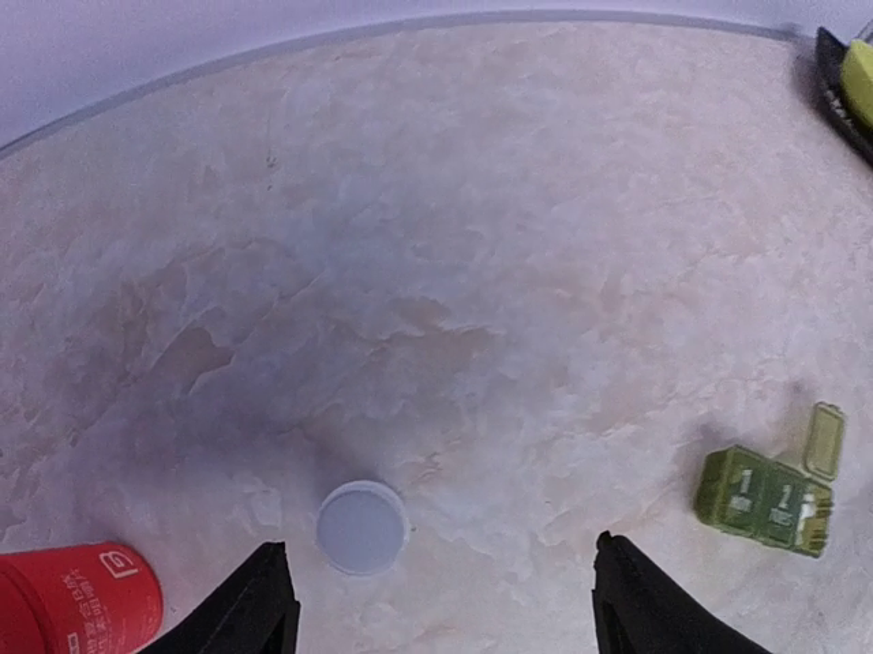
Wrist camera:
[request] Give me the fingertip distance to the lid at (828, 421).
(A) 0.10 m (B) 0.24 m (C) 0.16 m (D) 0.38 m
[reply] B
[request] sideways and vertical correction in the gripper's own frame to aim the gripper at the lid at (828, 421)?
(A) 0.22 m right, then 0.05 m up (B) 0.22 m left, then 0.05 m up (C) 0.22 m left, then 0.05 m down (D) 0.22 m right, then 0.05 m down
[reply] D
